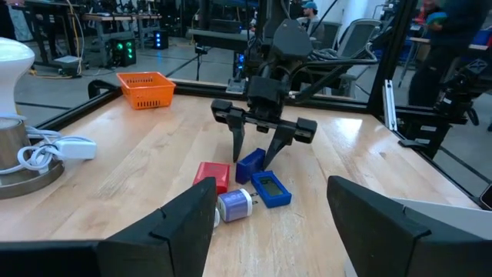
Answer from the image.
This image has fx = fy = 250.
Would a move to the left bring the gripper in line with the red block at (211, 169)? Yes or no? Yes.
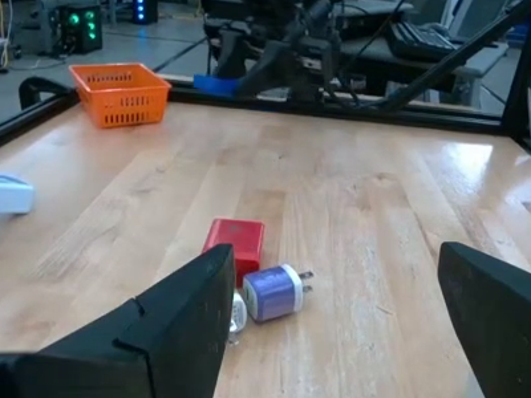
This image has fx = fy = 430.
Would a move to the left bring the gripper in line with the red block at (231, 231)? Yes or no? Yes.
